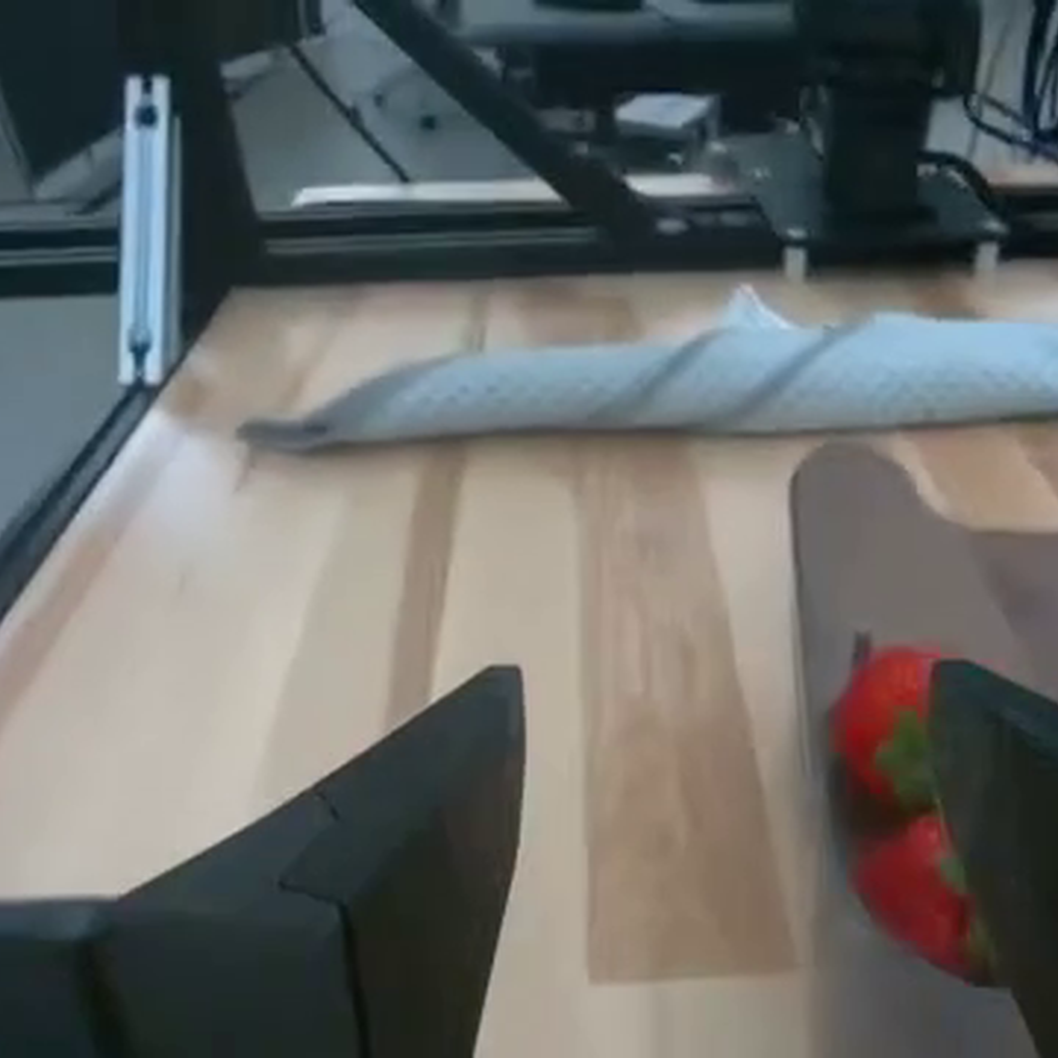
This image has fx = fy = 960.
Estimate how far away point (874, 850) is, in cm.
20.8
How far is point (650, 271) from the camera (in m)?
0.523
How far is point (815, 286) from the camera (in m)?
0.504
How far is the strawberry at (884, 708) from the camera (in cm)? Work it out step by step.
True size: about 3.6 cm
Edge pixels: (881, 799), (887, 646)
Size in pixels = sqrt((887 - 881)^2 + (799 - 646)^2) = 153 px
Distance from the camera = focal length * true size / size in pixels = 960 * 3.6 / 153 = 22.6 cm
